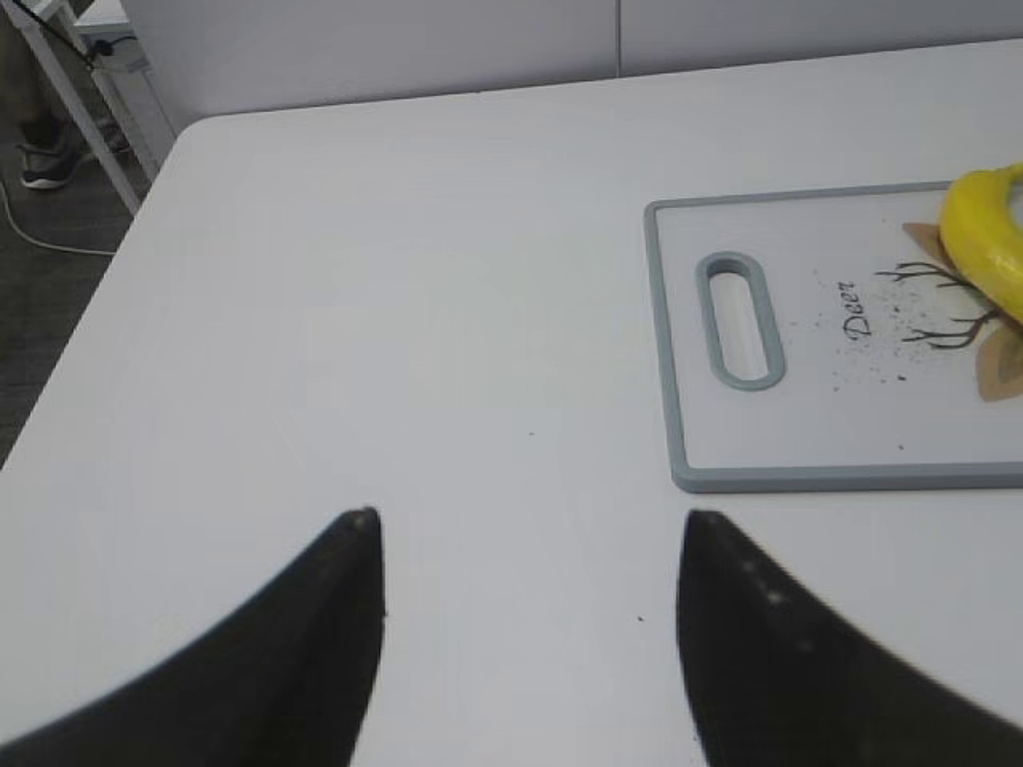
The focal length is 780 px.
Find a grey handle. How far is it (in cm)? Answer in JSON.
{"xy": [726, 262], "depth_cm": 49.4}
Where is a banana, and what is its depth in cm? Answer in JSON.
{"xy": [982, 238], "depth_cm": 42.7}
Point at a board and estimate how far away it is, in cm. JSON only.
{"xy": [854, 400], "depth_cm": 41.3}
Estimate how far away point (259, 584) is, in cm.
38.9
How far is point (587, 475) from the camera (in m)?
0.405
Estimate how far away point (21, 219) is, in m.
1.952
